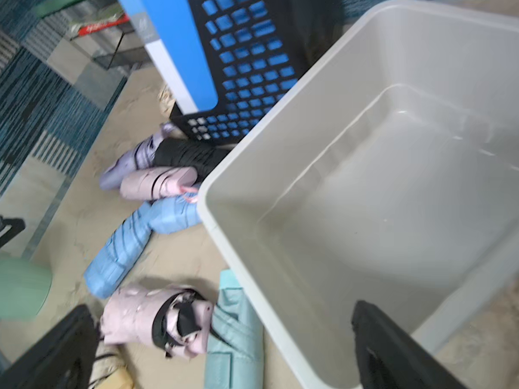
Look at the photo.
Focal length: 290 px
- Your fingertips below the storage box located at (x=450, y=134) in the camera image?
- Yes.
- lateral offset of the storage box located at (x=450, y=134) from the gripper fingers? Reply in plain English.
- For the storage box located at (x=450, y=134): 10.6 in to the right.
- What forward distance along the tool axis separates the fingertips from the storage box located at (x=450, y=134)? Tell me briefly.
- 10.3 in more.
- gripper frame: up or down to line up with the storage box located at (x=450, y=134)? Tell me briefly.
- Move down.
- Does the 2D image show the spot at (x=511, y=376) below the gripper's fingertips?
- Yes.
